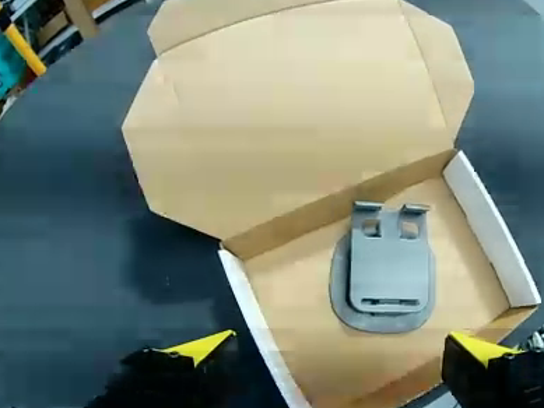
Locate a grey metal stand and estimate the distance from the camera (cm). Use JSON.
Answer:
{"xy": [382, 273], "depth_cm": 18.9}

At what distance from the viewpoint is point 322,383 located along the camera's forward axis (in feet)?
0.60

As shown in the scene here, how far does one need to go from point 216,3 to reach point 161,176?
131mm

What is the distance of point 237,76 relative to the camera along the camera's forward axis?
0.19 m

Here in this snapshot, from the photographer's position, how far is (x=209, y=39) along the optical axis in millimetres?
186

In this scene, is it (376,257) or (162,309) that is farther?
(162,309)

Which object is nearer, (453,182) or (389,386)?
(389,386)

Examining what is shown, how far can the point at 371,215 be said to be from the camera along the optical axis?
20.4cm

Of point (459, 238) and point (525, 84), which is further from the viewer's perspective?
point (525, 84)

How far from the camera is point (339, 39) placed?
18.3 cm

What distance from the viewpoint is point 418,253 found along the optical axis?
189mm

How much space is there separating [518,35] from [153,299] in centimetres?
60.2

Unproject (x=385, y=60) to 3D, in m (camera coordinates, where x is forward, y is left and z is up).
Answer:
(0.184, -0.075, 0.106)

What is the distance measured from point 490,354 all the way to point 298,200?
14.8 cm

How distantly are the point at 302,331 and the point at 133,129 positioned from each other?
187mm

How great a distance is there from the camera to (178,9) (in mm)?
180

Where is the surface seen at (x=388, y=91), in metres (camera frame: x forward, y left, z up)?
(0.186, -0.077, 0.081)

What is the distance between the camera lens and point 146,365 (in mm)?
72
